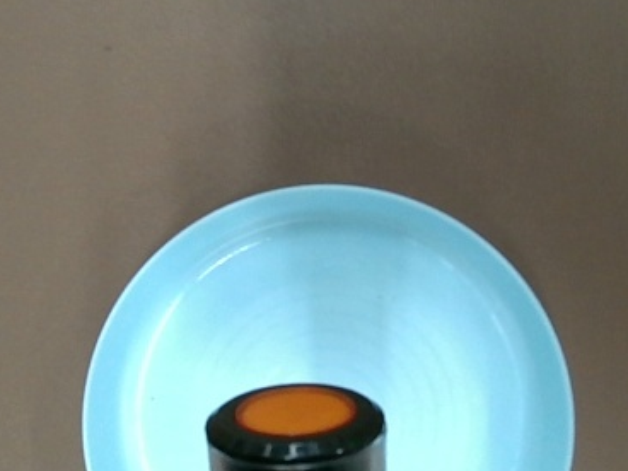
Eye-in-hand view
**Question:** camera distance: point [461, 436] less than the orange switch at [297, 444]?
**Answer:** nope

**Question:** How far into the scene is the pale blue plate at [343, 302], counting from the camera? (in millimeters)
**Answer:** approximately 258 mm

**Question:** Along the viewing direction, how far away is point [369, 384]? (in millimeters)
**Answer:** approximately 258 mm

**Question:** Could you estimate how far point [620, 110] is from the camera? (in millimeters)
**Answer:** approximately 260 mm

